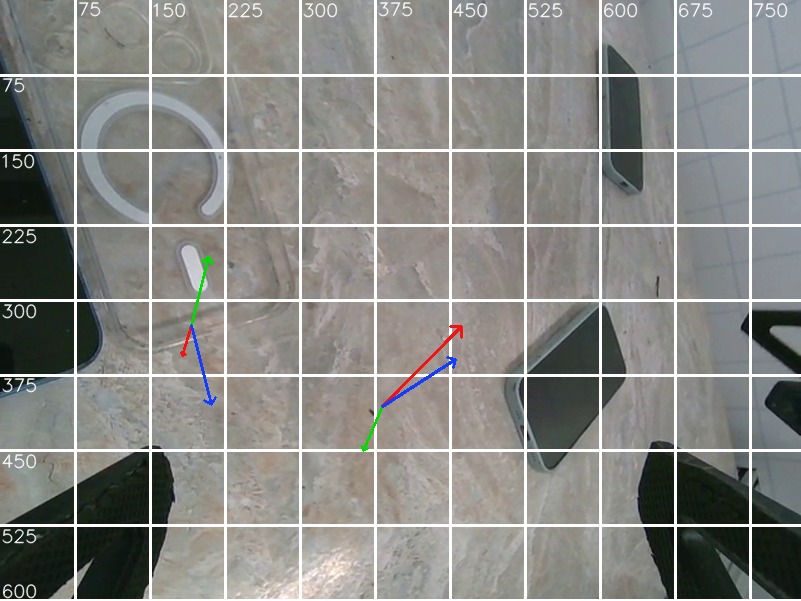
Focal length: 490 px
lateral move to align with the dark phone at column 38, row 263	12.0 centimeters to the left
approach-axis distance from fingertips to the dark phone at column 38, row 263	7.6 centimeters
